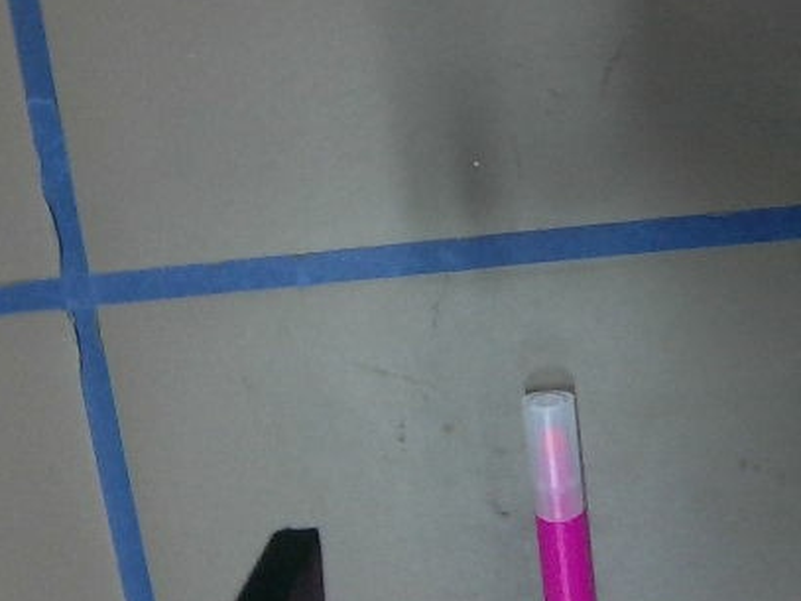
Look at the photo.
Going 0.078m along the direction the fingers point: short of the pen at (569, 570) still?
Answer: yes
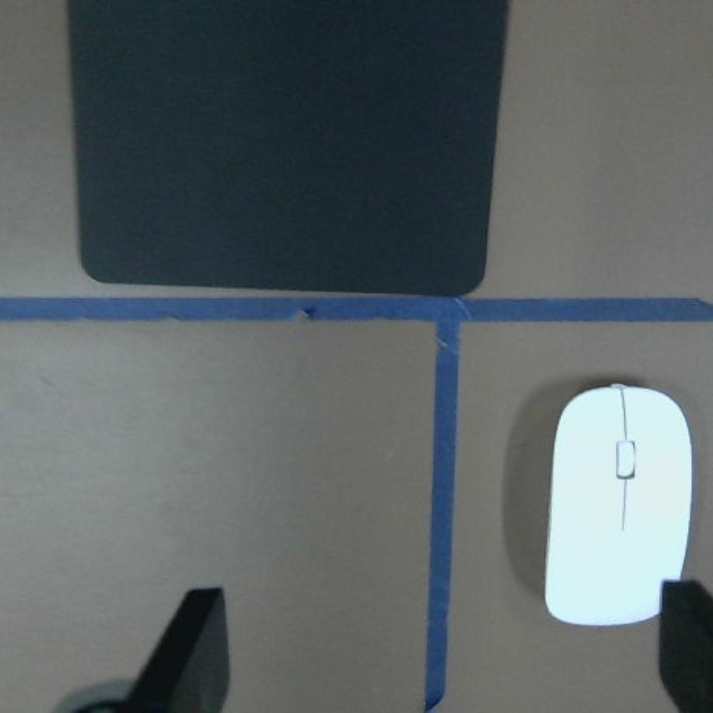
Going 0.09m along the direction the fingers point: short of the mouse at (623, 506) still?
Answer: yes
